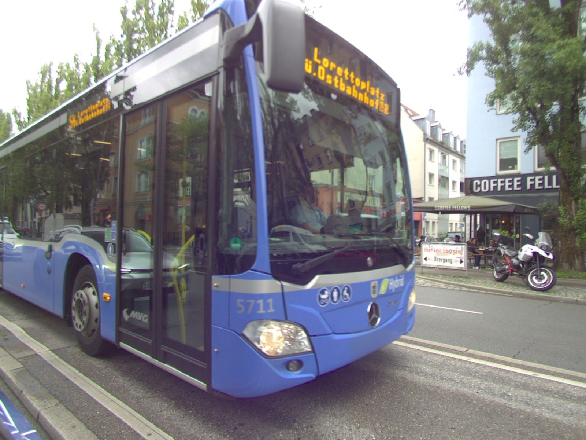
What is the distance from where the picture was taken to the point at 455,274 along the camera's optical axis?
1258 centimetres

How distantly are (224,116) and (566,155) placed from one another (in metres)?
14.0

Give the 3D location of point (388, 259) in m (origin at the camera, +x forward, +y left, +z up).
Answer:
(4.07, -1.05, -0.43)

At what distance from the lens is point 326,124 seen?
3552mm

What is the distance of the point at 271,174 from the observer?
5.11 meters

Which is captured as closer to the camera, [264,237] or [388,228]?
[264,237]

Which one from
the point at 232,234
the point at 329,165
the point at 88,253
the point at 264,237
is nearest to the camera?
the point at 232,234

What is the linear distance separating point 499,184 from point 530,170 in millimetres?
1475

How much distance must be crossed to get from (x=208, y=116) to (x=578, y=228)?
14149mm

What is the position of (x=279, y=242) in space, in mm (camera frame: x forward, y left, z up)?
(2764, 106, -165)

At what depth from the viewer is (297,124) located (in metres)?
3.35

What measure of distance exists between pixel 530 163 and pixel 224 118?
802 inches

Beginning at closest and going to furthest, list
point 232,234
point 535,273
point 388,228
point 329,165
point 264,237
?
1. point 232,234
2. point 264,237
3. point 388,228
4. point 329,165
5. point 535,273

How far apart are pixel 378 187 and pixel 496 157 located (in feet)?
61.0

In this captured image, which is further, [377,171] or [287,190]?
[287,190]

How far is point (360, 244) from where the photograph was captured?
11.7 ft

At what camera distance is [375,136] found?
13.9ft

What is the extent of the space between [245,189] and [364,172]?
7.36 feet

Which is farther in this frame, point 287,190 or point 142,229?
point 287,190

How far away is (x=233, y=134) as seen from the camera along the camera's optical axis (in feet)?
7.86

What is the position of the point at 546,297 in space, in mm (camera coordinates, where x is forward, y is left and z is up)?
(8467, -5825, -1733)

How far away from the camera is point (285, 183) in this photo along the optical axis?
4.50m

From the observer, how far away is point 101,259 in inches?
136
